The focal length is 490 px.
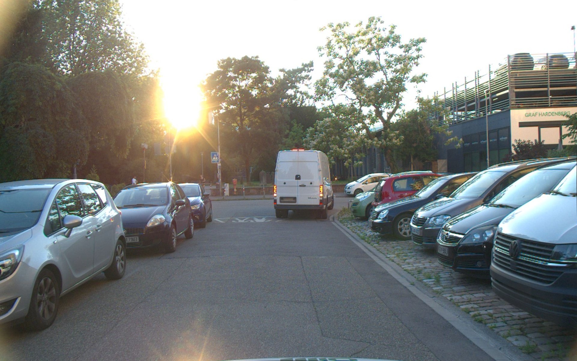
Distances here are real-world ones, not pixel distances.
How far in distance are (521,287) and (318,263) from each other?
5018mm

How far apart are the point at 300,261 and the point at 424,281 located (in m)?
2.59

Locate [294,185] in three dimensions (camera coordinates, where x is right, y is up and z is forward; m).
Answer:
(0.03, -0.28, 18.20)

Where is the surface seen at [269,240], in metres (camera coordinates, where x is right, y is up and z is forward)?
(-0.59, -1.53, 12.32)

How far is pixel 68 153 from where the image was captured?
1679cm

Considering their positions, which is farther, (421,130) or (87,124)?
(421,130)

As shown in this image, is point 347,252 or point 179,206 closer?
point 347,252

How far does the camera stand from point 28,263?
4.96 m

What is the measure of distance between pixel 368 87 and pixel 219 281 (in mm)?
30874

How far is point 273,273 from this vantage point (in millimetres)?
8177

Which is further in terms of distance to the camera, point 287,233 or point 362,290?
point 287,233

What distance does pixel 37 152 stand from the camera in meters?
16.0

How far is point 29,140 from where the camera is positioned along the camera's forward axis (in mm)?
15871

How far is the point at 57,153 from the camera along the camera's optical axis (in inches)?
661

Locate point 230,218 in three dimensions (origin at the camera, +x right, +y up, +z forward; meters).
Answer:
(-2.55, -1.59, 19.71)

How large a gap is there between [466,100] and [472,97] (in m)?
1.44

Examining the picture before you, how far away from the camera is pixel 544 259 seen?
14.4 ft

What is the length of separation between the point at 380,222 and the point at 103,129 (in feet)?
38.5

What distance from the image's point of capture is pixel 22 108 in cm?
1630

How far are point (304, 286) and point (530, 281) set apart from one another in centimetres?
340

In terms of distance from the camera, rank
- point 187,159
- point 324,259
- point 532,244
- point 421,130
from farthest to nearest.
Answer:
point 187,159 → point 421,130 → point 324,259 → point 532,244

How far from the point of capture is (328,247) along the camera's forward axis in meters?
11.2

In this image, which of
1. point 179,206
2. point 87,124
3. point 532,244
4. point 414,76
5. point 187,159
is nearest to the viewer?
point 532,244
